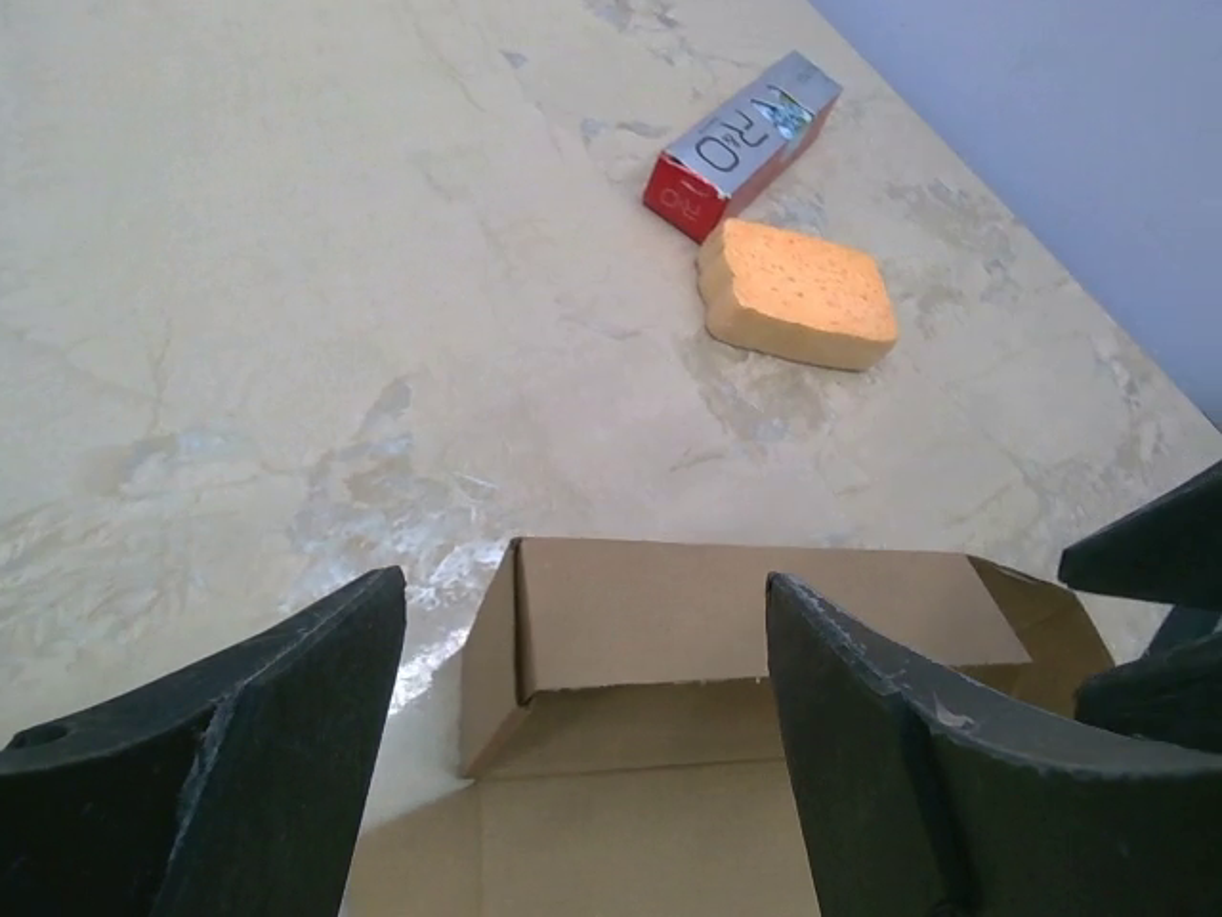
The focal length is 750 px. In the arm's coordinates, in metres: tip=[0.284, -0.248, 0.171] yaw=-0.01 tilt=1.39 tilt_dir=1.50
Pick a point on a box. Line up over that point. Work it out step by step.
Box: at (715, 170)
Where the gripper would land: (509, 678)
Gap right in the image ≈ 0.104 m
Gap up in the image ≈ 0.307 m
Image right, in the arm's axes = (cos(yaw), sin(yaw)) = (cos(-0.01), sin(-0.01)) = (1.000, -0.010)
Image up, in the arm's axes = (-sin(yaw), cos(yaw)) = (0.010, 1.000)
Move = gap right * image right + gap up * image up = 0.104 * (1.000, -0.010) + 0.307 * (0.010, 1.000) = (0.107, 0.306) m
Goal = tip + move = (0.284, -0.248) + (0.107, 0.306) = (0.391, 0.058) m
Distance to move = sqrt(0.107^2 + 0.306^2) = 0.324 m
Lined up to begin with (within 0.02 m)? 0.324 >= 0.02, so no
